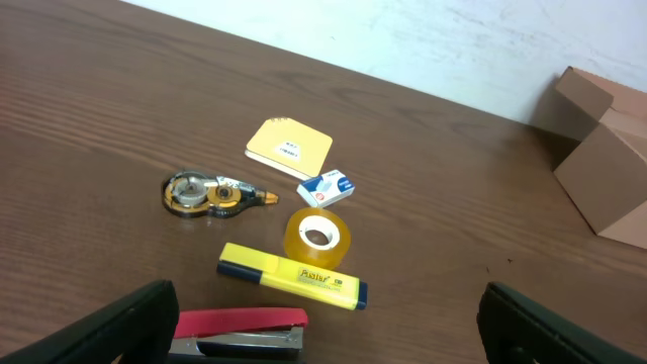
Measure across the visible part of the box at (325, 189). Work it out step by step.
Actual span ≈ 3.1 cm
Edge pixels: (319, 176), (332, 203)
Span in the image = sqrt((332 - 319)^2 + (203 - 176)^2) = 30 px
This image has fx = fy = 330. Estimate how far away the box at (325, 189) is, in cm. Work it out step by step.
Depth = focal length * actual span / span in the image = 330 * 3.1 / 30 = 34.1 cm
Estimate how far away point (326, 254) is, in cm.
26.8
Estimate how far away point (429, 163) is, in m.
0.444
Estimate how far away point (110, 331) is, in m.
0.068
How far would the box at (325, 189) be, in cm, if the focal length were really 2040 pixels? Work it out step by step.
Depth = focal length * actual span / span in the image = 2040 * 3.1 / 30 = 210.8 cm
